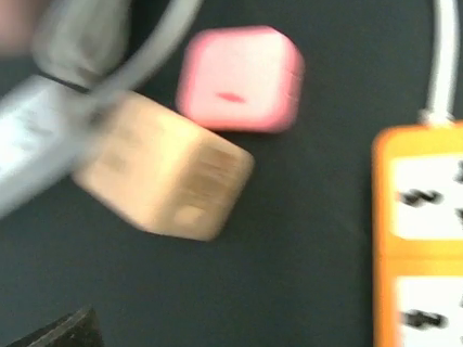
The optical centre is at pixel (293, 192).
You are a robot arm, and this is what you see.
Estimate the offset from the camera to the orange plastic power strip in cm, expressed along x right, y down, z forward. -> (5.9, 3.9, 16.8)
